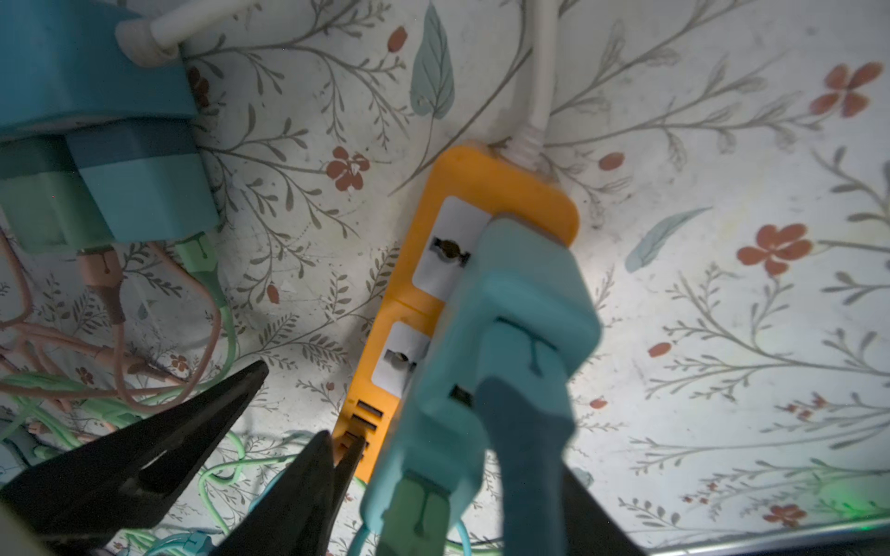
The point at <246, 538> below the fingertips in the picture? yes
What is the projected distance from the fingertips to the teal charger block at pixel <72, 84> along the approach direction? 4.4 centimeters
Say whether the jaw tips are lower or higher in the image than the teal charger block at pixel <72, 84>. lower
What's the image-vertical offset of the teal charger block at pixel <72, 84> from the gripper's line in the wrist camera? up 9.4 centimeters
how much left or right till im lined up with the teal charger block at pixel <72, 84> left 10.9 centimeters
